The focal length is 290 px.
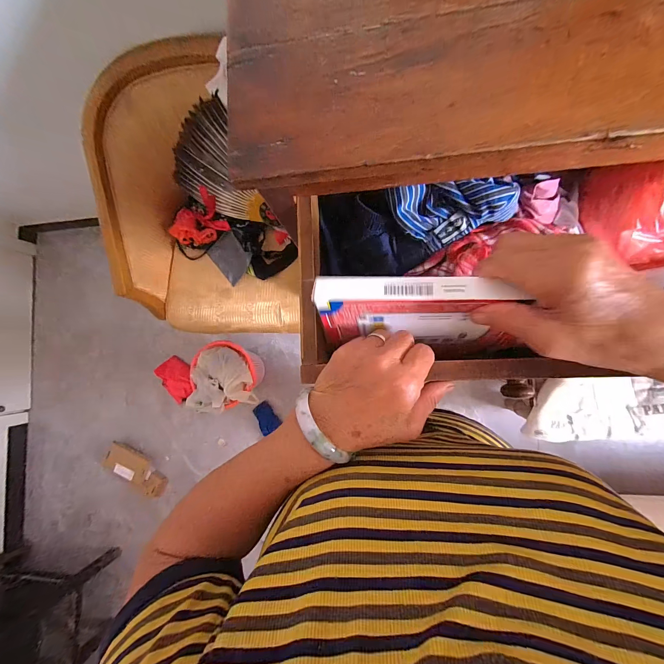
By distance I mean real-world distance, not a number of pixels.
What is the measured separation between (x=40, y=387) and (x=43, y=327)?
33.2 centimetres

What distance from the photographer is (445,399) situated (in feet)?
4.090

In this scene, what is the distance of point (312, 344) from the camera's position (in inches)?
11.10

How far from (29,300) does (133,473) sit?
112.0 cm

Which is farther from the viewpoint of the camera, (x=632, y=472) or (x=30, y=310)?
(x=30, y=310)

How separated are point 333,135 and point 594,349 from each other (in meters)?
0.231

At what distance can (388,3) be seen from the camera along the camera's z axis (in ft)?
0.734

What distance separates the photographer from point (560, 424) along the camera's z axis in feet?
3.110

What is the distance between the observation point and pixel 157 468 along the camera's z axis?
55.47 inches

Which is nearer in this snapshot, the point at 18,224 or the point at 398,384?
the point at 398,384

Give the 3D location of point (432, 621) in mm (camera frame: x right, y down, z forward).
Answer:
(55, 158, 161)

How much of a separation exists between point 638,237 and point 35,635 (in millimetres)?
1889

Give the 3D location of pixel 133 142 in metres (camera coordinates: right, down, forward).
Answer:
(-0.542, -0.515, 0.800)

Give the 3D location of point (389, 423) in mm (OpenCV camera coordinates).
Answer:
(45, 72, 230)

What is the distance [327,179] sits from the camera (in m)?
0.232

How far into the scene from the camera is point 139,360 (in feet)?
5.062

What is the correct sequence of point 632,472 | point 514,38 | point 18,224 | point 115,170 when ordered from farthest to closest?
point 18,224, point 632,472, point 115,170, point 514,38

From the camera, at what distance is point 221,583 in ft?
0.766

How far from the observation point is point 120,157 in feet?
2.568

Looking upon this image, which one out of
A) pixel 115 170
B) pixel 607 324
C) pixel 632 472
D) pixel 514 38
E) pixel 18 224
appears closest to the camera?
pixel 607 324

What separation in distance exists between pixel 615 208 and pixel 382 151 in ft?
0.779

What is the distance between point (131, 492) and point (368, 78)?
179.9 centimetres

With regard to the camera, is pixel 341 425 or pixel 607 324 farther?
pixel 341 425
